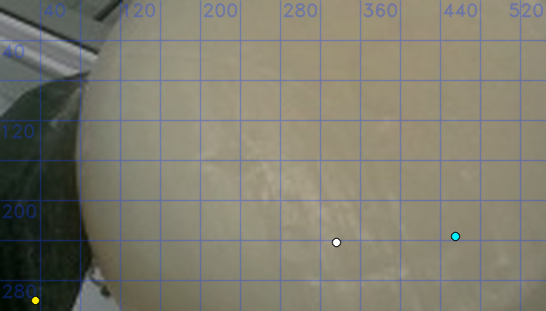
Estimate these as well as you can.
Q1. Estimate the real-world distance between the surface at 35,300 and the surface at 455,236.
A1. 4.3 centimetres

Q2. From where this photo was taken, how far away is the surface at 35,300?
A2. 7.0 centimetres

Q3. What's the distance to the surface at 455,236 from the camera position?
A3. 6.3 centimetres

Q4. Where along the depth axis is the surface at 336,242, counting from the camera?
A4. 6.2 centimetres

